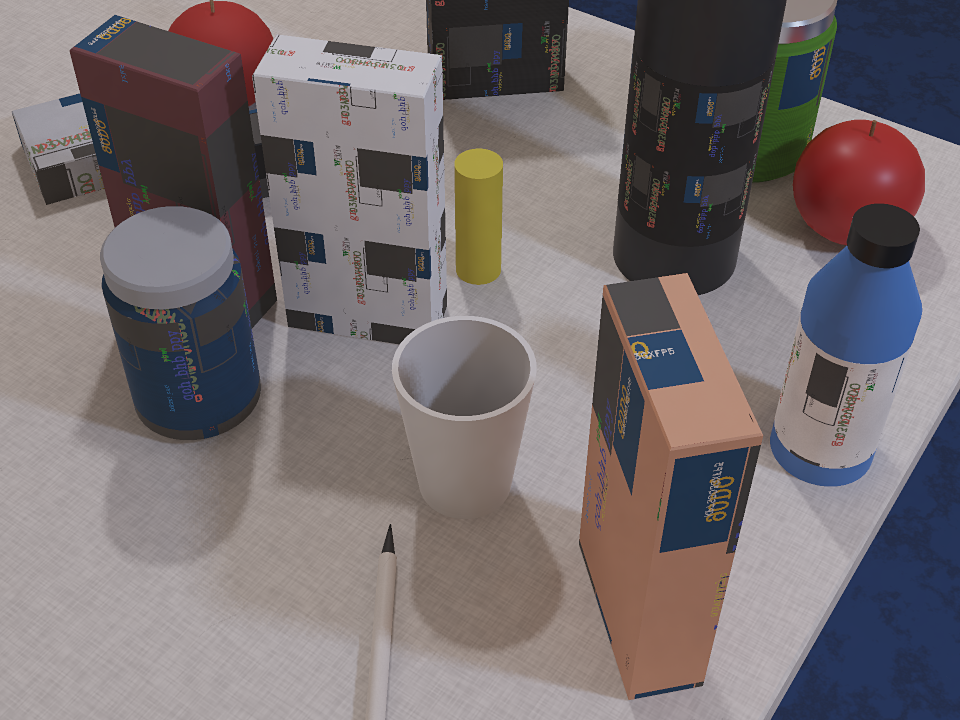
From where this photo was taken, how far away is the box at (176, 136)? 0.677 m
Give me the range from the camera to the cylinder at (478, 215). 0.765 m
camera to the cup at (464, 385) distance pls 0.685 m
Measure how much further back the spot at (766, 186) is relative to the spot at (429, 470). 0.213 m
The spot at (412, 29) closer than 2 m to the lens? yep
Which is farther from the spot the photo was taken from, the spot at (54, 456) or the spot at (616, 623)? the spot at (54, 456)
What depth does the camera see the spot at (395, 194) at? 0.688 m
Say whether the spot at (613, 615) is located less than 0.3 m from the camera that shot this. nope
